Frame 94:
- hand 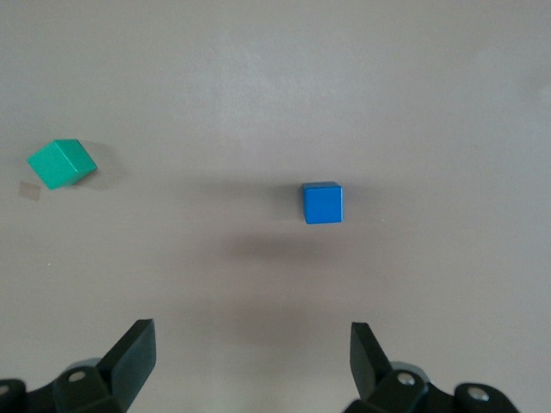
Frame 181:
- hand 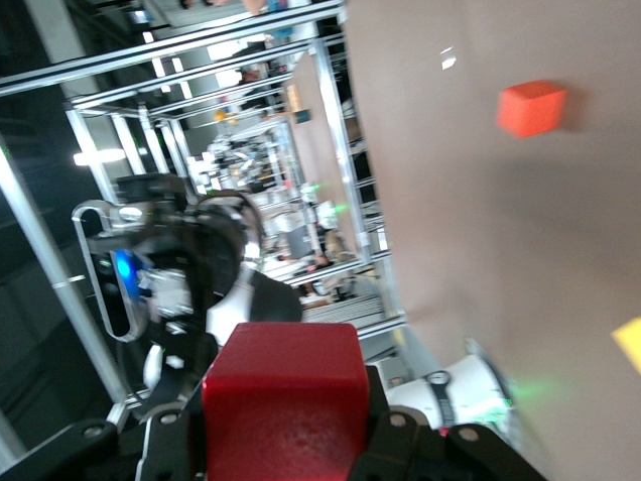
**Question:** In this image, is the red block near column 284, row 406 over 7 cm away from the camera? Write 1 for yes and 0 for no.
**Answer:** 1

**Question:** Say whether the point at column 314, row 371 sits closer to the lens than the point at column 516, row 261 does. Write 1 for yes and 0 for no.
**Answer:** 1

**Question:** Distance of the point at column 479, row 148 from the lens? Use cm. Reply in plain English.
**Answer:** From the viewpoint of this photo, the point at column 479, row 148 is 69.3 cm away.

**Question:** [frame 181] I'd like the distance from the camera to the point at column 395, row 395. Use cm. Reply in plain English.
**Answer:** The point at column 395, row 395 appears at a camera distance of 90.3 cm.

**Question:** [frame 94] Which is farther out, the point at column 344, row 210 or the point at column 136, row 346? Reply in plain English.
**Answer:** Ranking the point at column 344, row 210 and the point at column 136, row 346 by depth, the farther comes out as the point at column 344, row 210.

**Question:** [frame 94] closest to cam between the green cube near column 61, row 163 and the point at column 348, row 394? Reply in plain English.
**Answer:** Of the green cube near column 61, row 163 and the point at column 348, row 394, nearest the camera position is the green cube near column 61, row 163.

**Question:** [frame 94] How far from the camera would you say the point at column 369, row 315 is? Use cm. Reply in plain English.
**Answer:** Looking through the camera, the point at column 369, row 315 is about 53.6 cm away.

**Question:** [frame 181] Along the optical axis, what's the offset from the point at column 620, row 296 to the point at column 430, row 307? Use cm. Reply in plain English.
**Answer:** Subtracting the depth of the point at column 620, row 296 from that of the point at column 430, row 307 gives 77.7 cm.

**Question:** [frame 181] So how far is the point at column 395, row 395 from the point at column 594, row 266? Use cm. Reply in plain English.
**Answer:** Straight-line distance, the point at column 395, row 395 to the point at column 594, row 266: 55.1 cm.

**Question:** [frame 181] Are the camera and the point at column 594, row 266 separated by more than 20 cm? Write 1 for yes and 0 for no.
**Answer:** 1

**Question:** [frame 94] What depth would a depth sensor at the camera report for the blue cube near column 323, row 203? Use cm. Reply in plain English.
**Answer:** The camera is separated from the blue cube near column 323, row 203 by 44.9 cm.

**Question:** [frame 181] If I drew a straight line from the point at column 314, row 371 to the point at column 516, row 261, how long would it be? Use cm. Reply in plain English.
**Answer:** The direct distance between the point at column 314, row 371 and the point at column 516, row 261 works out to 64.7 cm.

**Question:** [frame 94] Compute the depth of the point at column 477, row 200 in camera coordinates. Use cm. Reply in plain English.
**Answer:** In camera coordinates, the point at column 477, row 200 has a depth of 49.4 cm.

